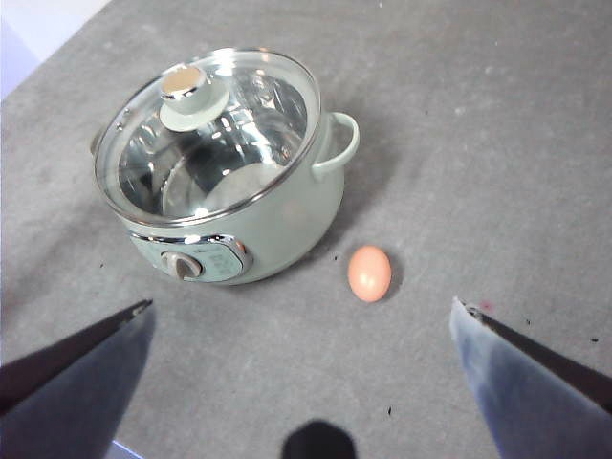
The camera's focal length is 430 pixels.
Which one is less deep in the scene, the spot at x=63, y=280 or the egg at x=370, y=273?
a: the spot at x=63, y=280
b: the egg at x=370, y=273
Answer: b: the egg at x=370, y=273
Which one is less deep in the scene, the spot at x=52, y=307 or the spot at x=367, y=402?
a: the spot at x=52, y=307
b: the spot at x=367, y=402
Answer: b: the spot at x=367, y=402
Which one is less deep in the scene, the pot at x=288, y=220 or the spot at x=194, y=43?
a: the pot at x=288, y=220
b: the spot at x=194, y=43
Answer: a: the pot at x=288, y=220
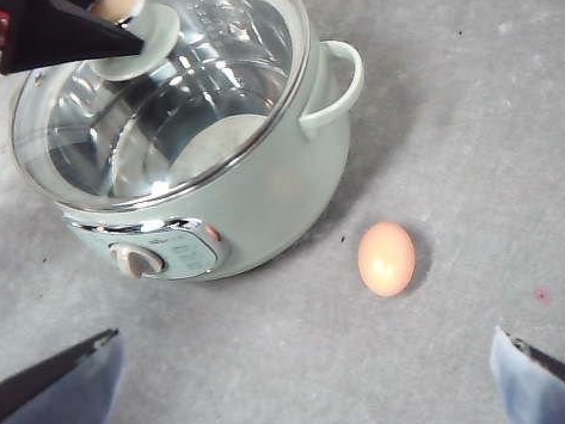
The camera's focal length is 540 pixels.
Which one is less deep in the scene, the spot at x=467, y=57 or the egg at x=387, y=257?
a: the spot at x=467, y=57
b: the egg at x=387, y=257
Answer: b: the egg at x=387, y=257
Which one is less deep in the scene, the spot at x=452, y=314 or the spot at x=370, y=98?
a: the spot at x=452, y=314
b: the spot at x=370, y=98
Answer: a: the spot at x=452, y=314
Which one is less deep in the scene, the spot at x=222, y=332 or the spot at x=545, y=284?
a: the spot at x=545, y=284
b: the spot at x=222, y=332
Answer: a: the spot at x=545, y=284
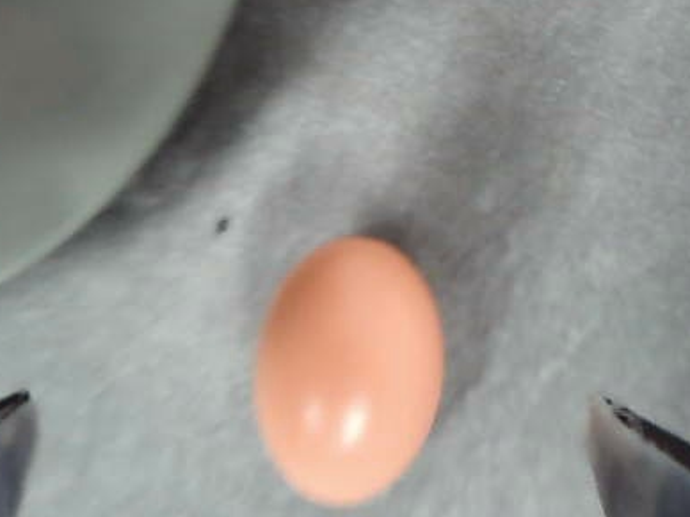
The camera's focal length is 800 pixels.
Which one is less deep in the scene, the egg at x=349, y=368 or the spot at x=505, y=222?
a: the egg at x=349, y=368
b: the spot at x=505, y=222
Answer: a: the egg at x=349, y=368
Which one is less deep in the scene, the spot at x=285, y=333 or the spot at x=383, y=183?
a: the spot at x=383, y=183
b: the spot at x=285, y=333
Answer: b: the spot at x=285, y=333
